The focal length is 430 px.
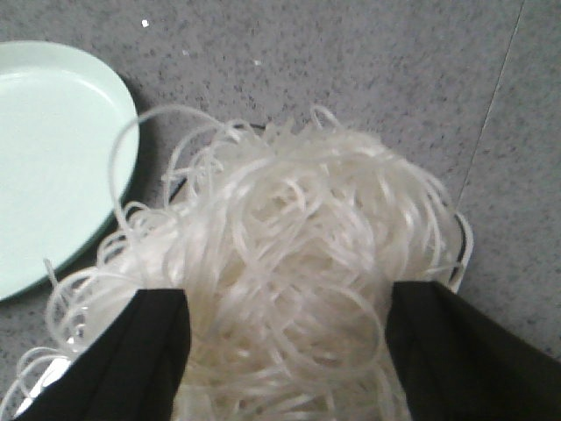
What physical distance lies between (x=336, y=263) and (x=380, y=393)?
38 millimetres

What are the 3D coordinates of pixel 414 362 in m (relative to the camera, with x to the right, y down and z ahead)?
(0.028, 0.034, 0.090)

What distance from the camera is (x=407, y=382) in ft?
0.30

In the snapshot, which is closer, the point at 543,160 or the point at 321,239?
the point at 321,239

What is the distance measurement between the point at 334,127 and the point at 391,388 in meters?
0.18

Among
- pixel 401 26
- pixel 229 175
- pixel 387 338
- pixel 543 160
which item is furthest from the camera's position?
pixel 401 26

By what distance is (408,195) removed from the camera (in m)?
0.13

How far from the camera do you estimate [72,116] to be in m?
0.28

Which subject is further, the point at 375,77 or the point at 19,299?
the point at 375,77

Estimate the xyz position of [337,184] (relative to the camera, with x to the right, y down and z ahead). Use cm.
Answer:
(1.7, -0.5, 12.5)

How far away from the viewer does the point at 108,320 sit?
0.444ft

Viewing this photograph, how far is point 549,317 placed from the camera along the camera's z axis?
221mm

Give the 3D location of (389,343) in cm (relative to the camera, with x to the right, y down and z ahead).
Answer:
(2.7, 3.5, 10.6)

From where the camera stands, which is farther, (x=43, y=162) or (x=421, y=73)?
(x=421, y=73)

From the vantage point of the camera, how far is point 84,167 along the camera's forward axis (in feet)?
0.87

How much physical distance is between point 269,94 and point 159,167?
0.09 metres

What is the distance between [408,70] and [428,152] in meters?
0.07

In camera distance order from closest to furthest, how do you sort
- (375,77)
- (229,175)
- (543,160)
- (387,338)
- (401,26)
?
1. (387,338)
2. (229,175)
3. (543,160)
4. (375,77)
5. (401,26)

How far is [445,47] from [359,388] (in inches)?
10.33

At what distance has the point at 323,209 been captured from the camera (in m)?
0.12

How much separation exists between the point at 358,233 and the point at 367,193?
0.57 inches

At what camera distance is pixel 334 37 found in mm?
313

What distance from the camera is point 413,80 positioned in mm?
293
